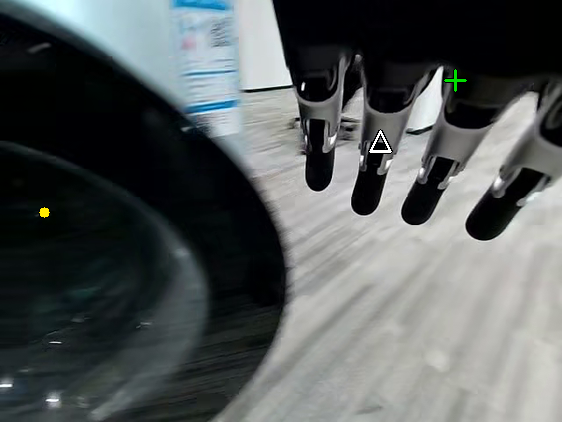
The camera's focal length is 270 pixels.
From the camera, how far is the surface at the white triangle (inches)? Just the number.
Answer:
5.2
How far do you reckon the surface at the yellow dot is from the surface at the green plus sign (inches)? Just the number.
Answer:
8.1
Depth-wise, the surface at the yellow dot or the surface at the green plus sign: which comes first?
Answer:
surface at the green plus sign
